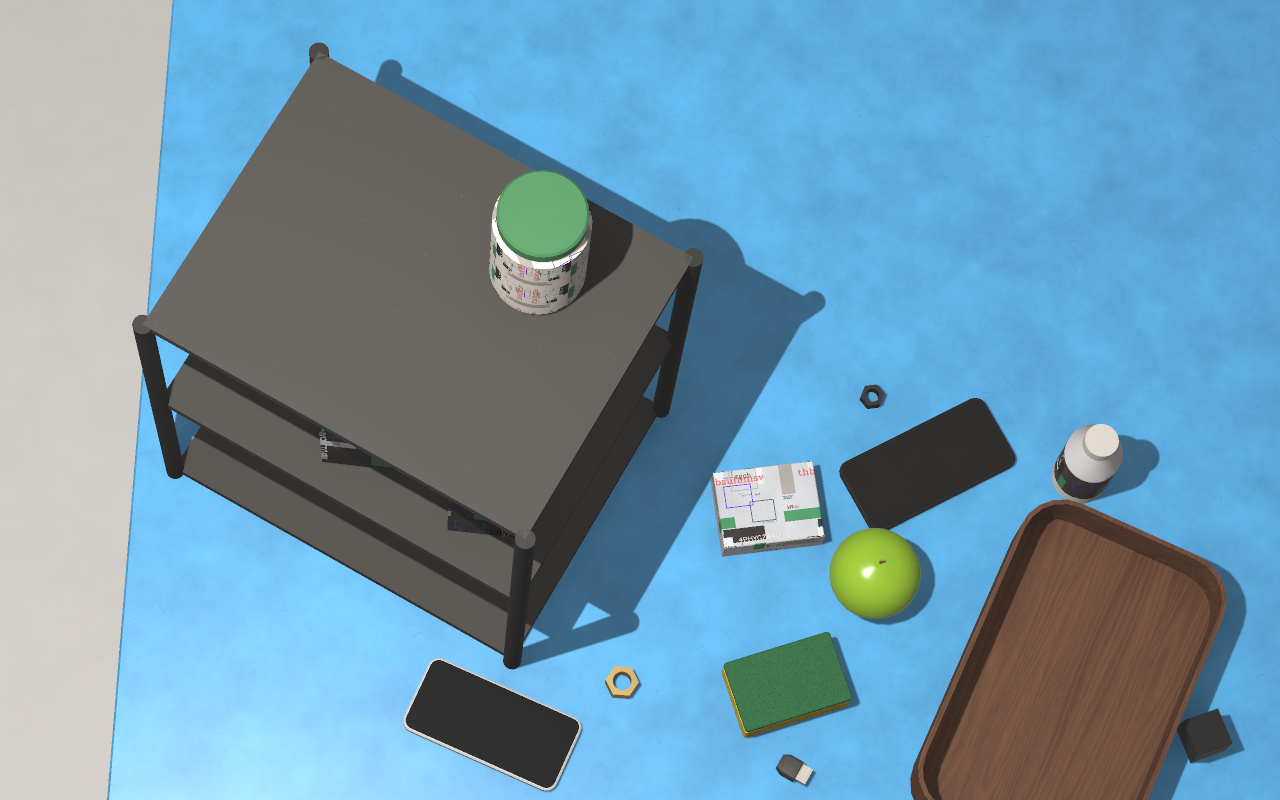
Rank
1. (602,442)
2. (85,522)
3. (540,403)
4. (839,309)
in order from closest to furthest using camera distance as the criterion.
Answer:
(540,403)
(602,442)
(839,309)
(85,522)

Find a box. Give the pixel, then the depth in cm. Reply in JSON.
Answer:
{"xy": [767, 508], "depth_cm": 323.3}

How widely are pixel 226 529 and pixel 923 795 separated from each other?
66.1 centimetres

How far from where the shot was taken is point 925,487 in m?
3.27

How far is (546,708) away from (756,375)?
1.204 feet

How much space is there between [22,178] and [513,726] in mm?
1151

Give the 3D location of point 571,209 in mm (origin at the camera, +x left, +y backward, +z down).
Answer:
(52, -2760, -145)

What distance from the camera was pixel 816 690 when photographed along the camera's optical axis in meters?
3.19

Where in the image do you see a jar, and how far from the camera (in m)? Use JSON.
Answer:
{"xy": [540, 242], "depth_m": 2.751}

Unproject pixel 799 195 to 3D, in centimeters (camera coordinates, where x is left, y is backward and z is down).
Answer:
(-14.8, -335.6, -19.0)

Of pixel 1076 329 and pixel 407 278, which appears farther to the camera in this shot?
pixel 1076 329

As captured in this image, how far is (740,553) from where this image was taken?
3245 millimetres

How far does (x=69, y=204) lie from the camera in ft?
13.18

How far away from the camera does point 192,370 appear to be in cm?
305.2

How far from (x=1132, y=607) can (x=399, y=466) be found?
77.1cm

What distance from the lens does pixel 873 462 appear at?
3274 mm

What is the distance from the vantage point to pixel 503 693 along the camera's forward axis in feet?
10.46

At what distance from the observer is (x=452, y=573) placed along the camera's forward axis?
321.8 cm
